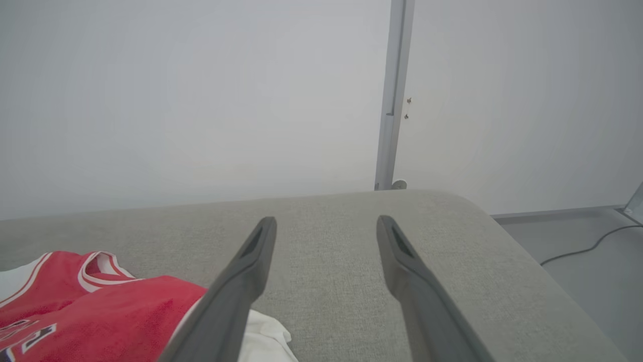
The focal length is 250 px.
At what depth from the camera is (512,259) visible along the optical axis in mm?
323

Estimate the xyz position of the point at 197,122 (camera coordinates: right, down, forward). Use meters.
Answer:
(-0.264, -0.124, 0.531)

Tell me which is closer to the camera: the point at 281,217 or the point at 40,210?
the point at 281,217

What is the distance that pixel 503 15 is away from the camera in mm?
540

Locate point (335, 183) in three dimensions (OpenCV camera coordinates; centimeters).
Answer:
(4.0, 0.7, 63.9)

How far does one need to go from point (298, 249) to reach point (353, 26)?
1.413ft

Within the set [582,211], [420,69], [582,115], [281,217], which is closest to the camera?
[281,217]

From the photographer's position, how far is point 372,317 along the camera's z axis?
0.253 m

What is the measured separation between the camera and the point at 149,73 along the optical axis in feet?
1.565

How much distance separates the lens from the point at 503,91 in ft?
2.050

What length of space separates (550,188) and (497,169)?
0.245 meters

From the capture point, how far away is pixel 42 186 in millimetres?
551

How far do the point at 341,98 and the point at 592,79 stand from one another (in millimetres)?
715

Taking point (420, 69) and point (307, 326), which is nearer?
point (307, 326)

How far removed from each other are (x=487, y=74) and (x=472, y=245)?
0.477m

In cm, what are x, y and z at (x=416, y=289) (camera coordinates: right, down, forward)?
(2.8, 3.2, 7.3)

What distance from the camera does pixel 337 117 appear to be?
0.563m

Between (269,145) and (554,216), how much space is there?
102.4 cm

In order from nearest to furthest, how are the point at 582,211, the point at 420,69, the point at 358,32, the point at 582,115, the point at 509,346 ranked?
the point at 509,346 → the point at 358,32 → the point at 420,69 → the point at 582,115 → the point at 582,211

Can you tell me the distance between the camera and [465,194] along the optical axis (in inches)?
29.89

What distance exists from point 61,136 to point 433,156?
2.902 ft

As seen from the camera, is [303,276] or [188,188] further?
[188,188]

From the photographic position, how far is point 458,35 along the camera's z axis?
0.549 m
